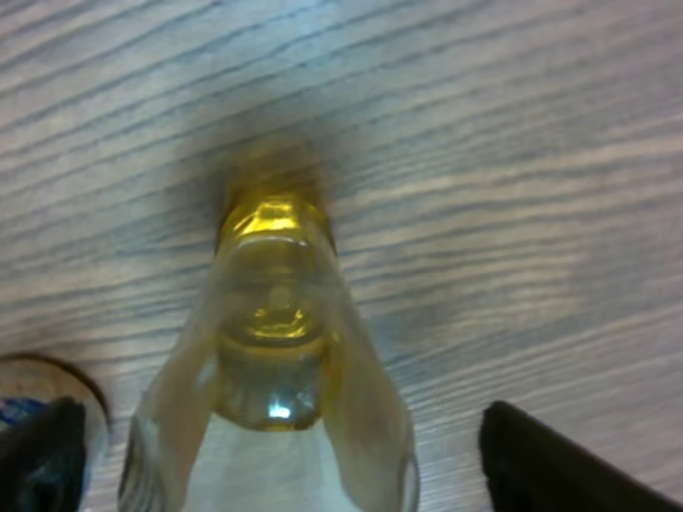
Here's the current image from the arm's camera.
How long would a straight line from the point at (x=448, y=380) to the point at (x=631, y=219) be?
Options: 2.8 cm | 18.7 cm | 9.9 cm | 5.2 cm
9.9 cm

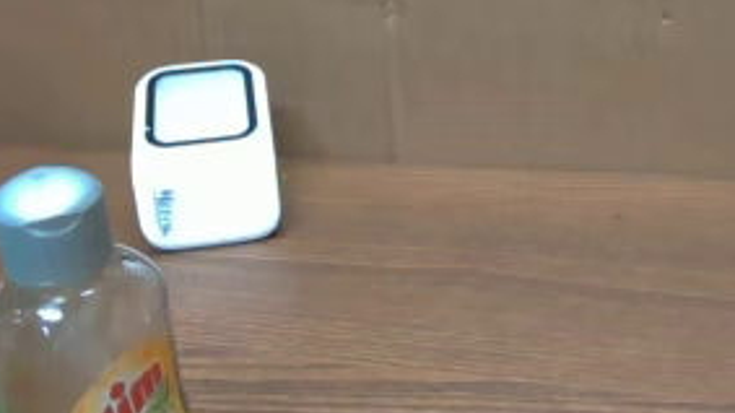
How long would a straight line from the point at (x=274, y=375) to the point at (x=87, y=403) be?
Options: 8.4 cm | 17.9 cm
17.9 cm

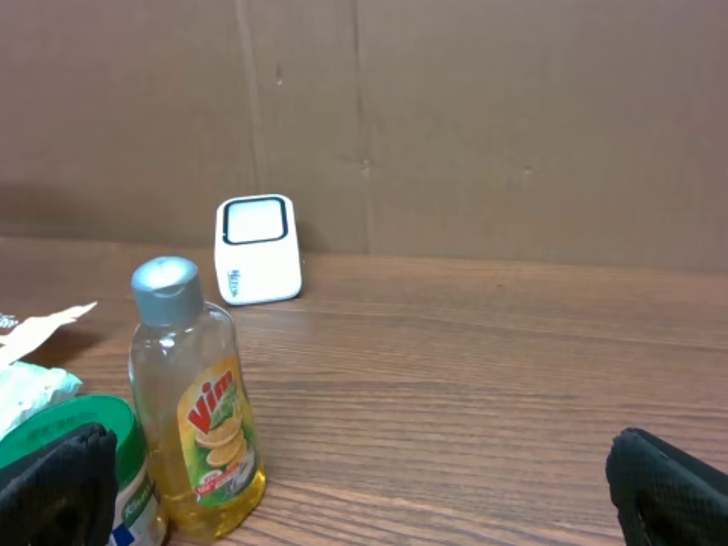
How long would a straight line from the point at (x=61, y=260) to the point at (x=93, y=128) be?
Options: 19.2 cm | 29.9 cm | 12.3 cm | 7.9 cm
19.2 cm

